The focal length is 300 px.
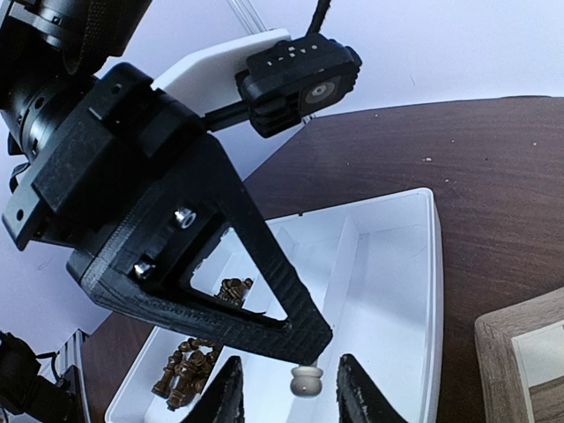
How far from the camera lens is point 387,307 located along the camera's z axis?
21.9 centimetres

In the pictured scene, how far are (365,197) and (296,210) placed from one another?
101 mm

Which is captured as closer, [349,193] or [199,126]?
[199,126]

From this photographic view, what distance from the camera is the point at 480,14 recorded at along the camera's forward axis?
31.3 centimetres

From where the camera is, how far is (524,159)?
250 mm

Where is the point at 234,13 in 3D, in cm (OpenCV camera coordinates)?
(-12.4, -47.0, 60.8)

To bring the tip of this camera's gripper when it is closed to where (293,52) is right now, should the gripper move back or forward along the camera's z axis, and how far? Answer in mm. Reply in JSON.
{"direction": "forward", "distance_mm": 19}

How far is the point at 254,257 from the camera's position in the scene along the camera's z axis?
0.09 m

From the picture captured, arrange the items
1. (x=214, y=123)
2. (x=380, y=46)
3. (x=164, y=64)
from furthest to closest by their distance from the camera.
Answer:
1. (x=164, y=64)
2. (x=380, y=46)
3. (x=214, y=123)

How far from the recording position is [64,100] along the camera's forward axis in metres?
0.10

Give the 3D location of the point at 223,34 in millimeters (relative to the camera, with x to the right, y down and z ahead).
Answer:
(-145, -402, 601)

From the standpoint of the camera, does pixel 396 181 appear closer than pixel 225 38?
Yes

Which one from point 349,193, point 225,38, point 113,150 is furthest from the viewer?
point 225,38

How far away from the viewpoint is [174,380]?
254mm

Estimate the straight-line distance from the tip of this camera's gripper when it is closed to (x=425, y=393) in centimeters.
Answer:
8.7

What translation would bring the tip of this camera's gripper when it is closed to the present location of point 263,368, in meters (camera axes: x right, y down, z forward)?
(-0.021, 0.081, 0.137)

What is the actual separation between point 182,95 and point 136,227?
5.6 centimetres

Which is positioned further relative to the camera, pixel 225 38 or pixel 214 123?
pixel 225 38

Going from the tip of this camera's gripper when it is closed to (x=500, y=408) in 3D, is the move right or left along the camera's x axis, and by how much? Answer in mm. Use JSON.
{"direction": "right", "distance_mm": 109}

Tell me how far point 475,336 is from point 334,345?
0.355 ft

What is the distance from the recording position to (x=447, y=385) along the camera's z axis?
149 millimetres

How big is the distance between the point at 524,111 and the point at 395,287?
1.040 ft

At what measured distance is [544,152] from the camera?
0.24 metres

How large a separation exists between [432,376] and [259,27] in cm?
72.9

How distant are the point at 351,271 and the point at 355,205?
63mm

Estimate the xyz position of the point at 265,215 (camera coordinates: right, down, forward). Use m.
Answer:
(-0.031, 0.009, 0.444)

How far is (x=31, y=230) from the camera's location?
0.06 m
